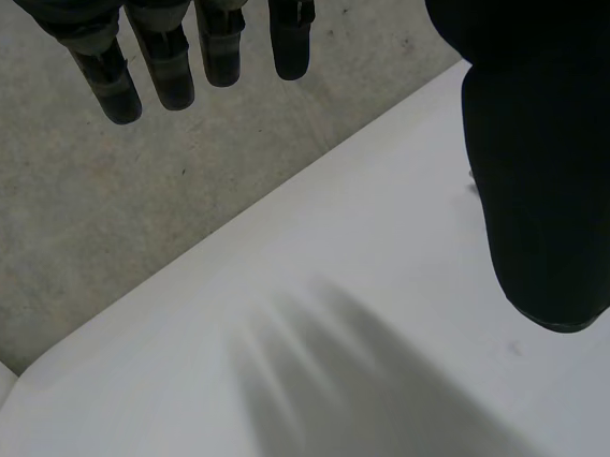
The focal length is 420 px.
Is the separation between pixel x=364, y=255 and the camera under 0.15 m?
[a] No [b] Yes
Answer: a
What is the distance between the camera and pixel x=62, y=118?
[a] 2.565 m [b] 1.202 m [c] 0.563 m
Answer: c
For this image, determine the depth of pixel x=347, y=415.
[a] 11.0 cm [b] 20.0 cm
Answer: b
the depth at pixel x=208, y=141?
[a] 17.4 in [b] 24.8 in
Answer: b
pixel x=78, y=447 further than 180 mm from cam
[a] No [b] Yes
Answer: b
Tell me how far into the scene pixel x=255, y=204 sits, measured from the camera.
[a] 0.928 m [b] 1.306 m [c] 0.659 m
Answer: c
